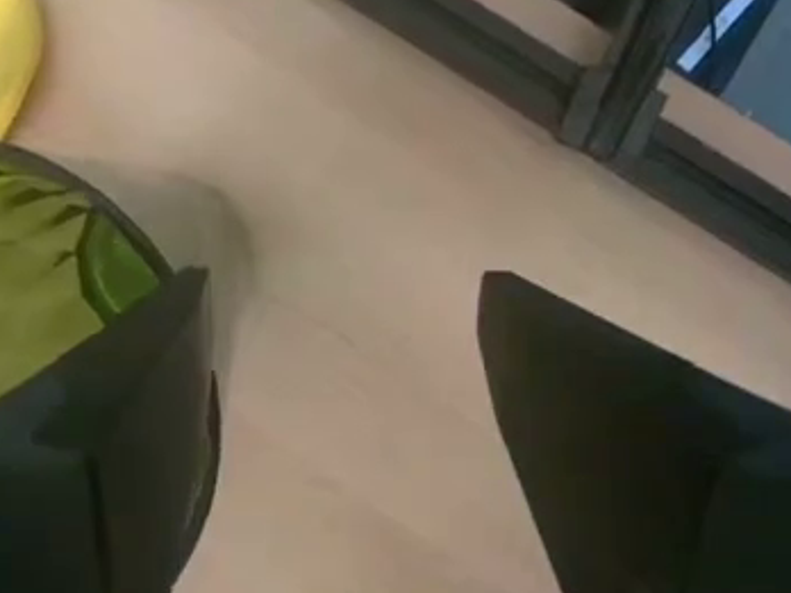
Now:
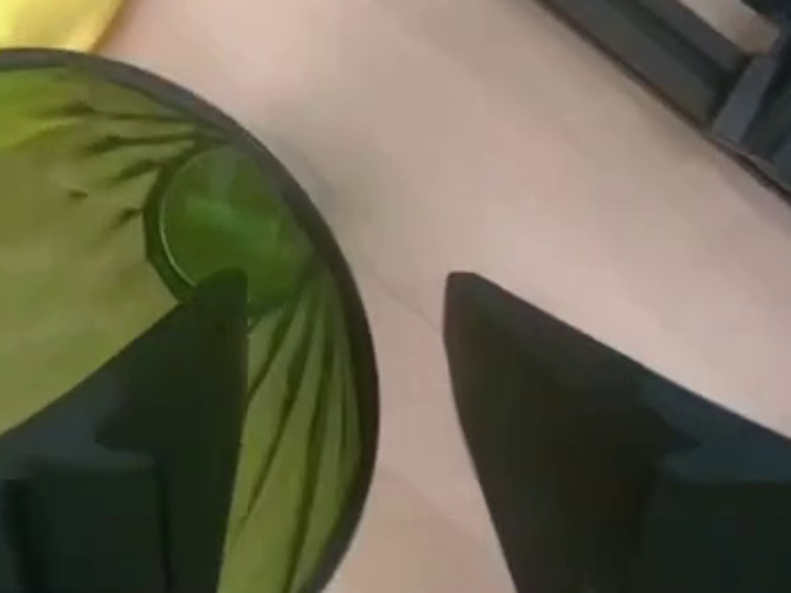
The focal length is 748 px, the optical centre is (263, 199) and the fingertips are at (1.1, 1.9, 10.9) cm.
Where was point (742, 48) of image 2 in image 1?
[577, 62]
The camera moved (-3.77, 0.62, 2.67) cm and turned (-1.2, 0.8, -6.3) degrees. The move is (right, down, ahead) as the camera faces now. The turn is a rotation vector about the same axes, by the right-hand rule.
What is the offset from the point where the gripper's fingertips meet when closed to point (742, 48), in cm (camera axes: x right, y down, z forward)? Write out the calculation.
In image 1: (577, 62)
Lens distortion: small
With the camera's turn undone = (577, 62) rotated by (1.2, -0.8, 6.3) degrees = (580, 81)
Shift in x = 580 − 742 = -162 px
Pixels from centre = 580 − 263 = 317 px
Depth = (focal length × move right − pixels from centre × move ahead) / shift = (748 × (-3.77) − 317 × 2.67) / (-162) = (-2819.96 − 846.39) / (-162) = -3666.35 / (-162) = 22.6 cm
Right of the camera ≈ 14.6 cm
Down from the camera ≈ -4.6 cm
Offset = (right, down, depth) − fingertips = (14.6, -4.6, 22.6) − (1.1, 1.9, 10.9) = (13.5, -6.5, 11.7) cm
Would the fingertips close on that exact spot? no
